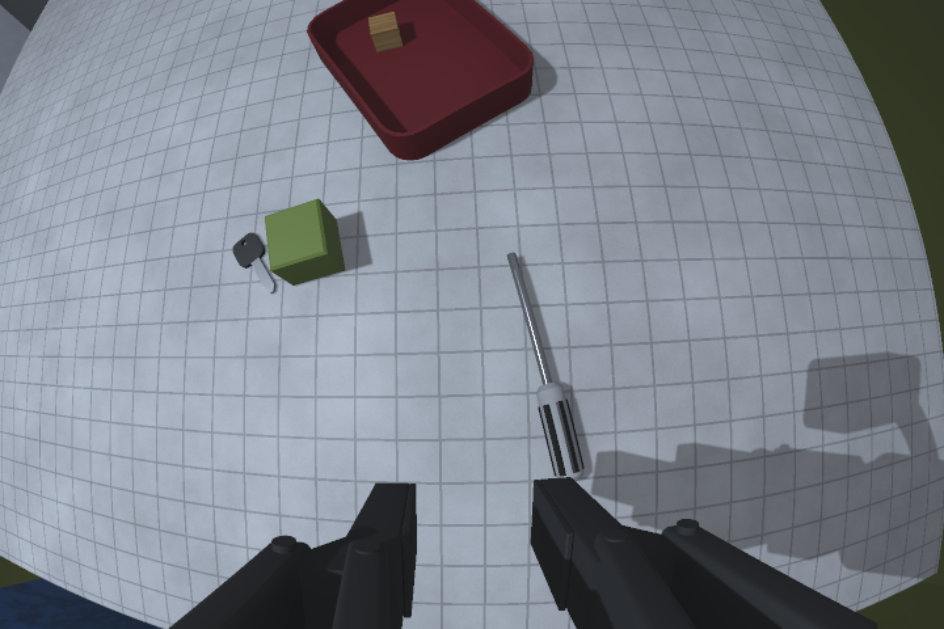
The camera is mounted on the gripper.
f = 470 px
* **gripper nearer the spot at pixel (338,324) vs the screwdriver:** screwdriver
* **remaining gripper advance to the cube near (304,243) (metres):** 0.120
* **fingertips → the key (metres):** 0.218
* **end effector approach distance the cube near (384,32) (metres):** 0.158
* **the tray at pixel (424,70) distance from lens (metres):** 0.287
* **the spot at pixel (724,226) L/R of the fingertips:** right
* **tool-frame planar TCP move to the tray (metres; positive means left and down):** (0.017, -0.220)
